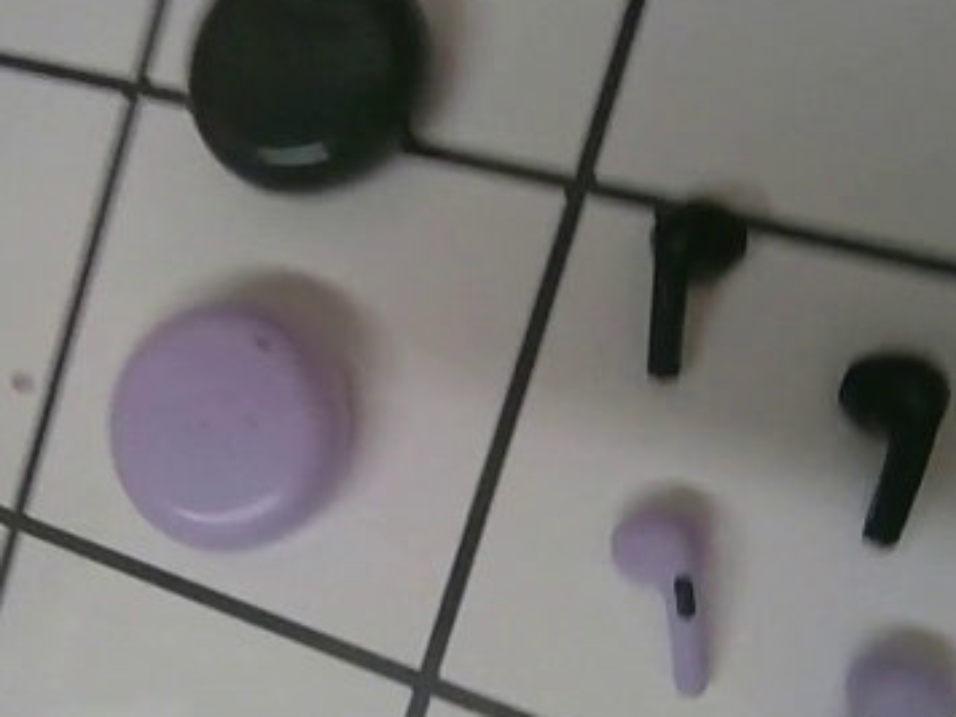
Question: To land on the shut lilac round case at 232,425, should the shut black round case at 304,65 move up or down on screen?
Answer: down

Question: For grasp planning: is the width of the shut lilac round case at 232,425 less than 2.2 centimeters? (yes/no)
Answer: No.

